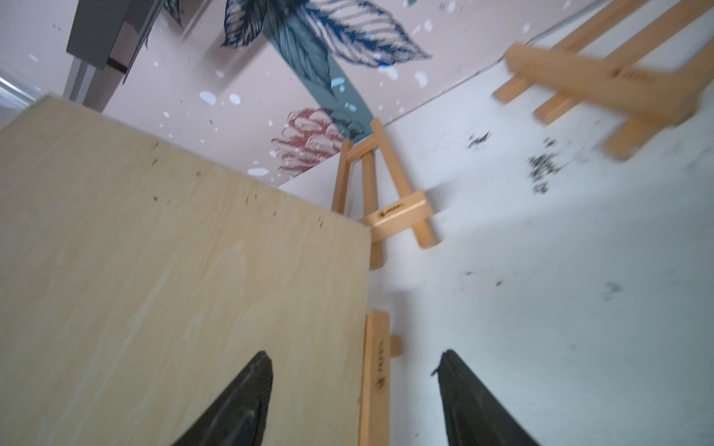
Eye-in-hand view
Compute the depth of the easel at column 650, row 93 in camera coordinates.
Around 19.2 cm
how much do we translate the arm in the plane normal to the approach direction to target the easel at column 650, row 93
Right: 22.5 cm, up: 8.3 cm
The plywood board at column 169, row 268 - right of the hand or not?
No
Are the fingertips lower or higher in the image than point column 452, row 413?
Higher
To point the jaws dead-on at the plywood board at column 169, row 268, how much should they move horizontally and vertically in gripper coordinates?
Left: 13.7 cm, down: 2.3 cm
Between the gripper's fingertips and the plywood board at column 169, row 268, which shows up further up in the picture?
The plywood board at column 169, row 268
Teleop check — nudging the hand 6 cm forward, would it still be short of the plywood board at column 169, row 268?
Yes
